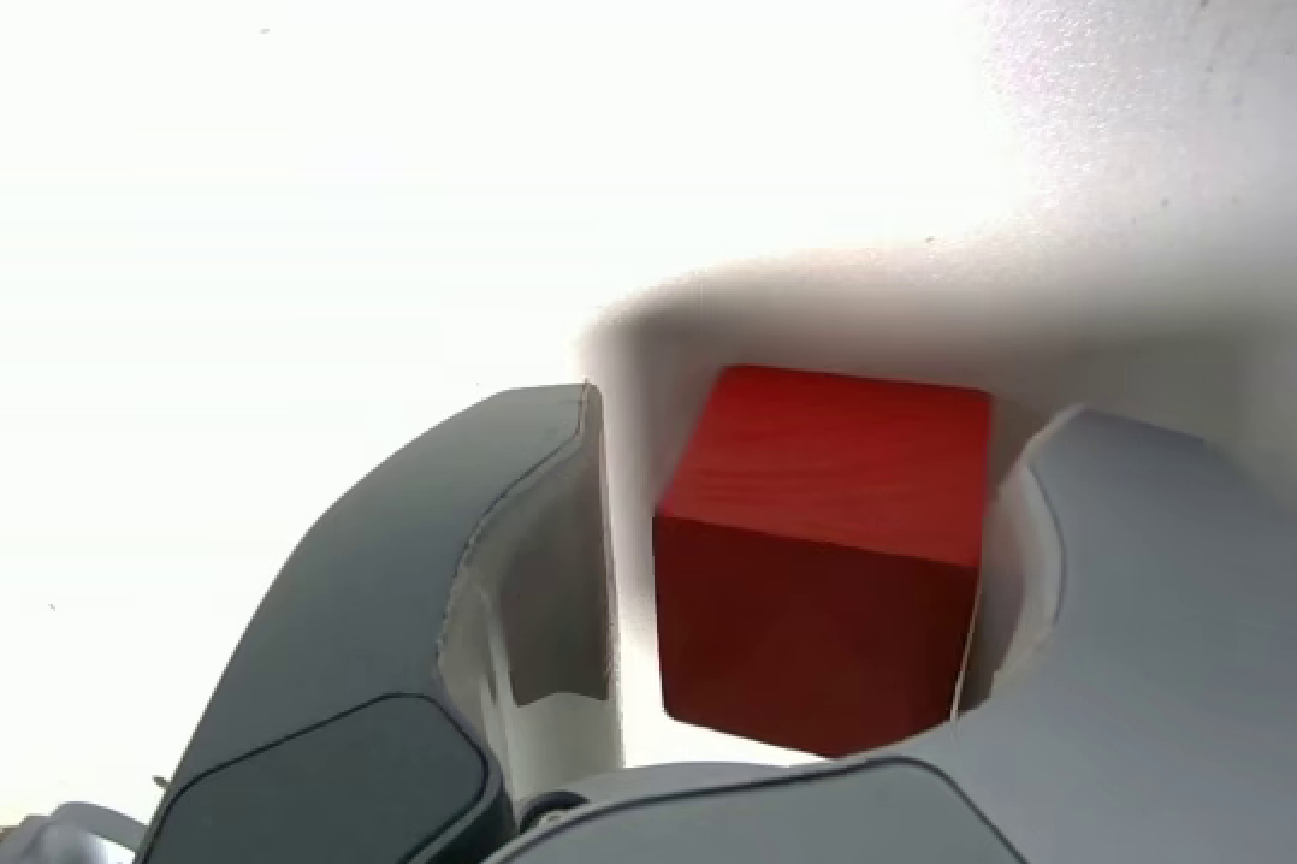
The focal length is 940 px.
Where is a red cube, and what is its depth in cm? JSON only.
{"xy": [819, 516], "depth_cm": 11.4}
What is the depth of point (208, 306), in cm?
18.3
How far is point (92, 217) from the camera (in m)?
0.180
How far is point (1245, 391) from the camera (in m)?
0.122
